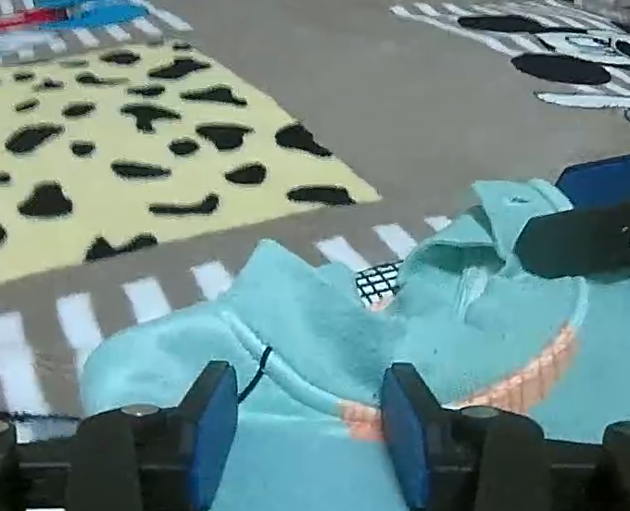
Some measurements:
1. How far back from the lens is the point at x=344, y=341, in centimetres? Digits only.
15.0
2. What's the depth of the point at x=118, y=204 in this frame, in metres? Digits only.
0.264
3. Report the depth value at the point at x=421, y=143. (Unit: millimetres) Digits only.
318
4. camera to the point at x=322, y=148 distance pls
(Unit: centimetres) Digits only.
31.0
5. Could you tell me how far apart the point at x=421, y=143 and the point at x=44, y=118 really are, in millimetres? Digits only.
193
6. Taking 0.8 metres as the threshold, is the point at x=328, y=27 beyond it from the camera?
No.
